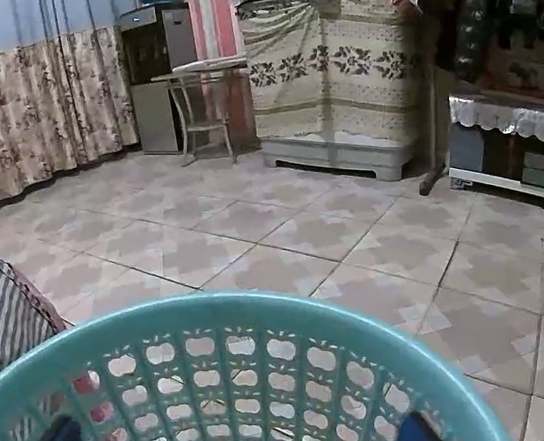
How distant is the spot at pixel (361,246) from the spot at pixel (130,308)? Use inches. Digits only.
45.4
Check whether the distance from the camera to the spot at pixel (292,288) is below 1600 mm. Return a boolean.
true
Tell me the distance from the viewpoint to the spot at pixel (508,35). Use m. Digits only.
1.504
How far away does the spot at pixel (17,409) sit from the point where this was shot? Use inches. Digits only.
6.6
